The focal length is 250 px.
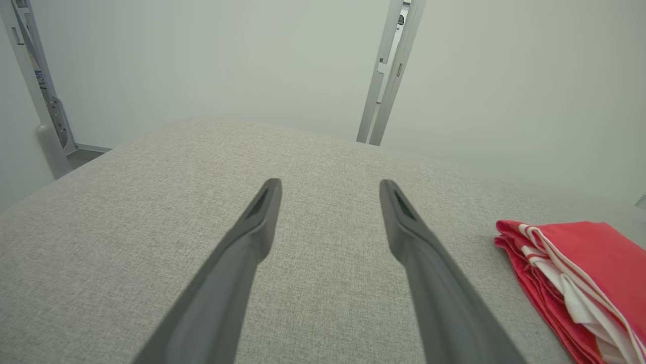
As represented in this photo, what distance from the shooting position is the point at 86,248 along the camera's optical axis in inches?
8.09

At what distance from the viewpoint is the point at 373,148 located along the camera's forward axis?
0.467 metres

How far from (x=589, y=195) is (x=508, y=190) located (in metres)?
0.230

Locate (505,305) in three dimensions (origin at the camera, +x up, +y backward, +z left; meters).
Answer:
(-0.121, -0.218, -0.166)

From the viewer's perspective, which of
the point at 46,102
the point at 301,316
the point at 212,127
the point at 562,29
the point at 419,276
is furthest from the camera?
the point at 46,102

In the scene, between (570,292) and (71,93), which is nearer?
(570,292)

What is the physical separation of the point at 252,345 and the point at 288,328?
0.027 metres

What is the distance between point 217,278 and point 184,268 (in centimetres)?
17.5

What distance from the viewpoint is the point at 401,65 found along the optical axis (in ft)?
2.234

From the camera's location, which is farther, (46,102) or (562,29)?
(46,102)

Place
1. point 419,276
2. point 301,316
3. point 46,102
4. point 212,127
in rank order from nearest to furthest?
point 419,276 < point 301,316 < point 212,127 < point 46,102

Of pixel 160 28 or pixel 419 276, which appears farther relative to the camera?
pixel 160 28

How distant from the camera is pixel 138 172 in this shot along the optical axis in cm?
30.3

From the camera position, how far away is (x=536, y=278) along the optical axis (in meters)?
0.232

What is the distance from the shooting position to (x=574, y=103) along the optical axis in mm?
678

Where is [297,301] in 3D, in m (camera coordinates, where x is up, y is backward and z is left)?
(-0.103, -0.198, 0.021)

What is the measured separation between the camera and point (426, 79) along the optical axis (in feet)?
2.270

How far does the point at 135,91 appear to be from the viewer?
76.5 cm

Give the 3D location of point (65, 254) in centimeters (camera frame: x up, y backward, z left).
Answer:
(-6.9, -19.8, 21.8)

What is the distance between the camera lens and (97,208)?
24.4 centimetres

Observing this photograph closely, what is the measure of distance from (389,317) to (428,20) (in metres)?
0.693

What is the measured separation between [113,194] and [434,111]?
761 mm

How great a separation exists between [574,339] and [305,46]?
2.393ft
